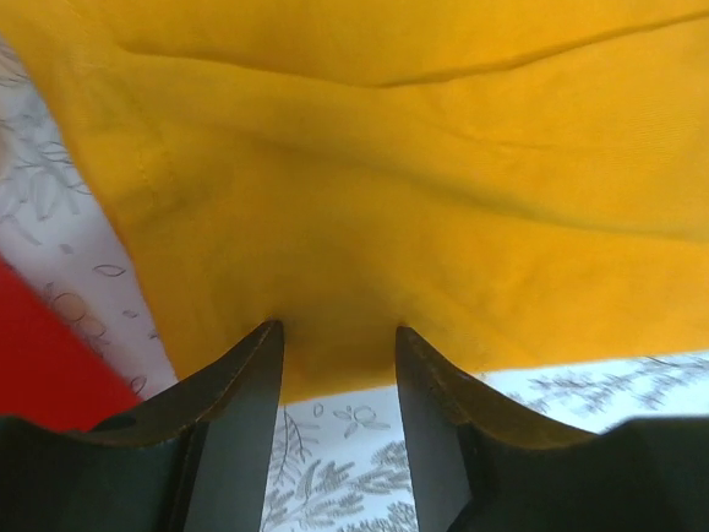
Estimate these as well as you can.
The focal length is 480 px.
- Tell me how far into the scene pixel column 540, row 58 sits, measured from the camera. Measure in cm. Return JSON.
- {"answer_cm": 12.0}
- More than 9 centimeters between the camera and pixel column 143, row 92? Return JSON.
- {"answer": true}
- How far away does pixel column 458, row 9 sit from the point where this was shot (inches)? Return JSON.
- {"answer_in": 4.5}
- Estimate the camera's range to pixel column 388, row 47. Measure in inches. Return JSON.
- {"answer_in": 4.7}
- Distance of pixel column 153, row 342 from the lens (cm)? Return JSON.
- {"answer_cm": 17.0}
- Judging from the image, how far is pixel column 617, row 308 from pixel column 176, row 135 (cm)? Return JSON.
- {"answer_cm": 14.2}
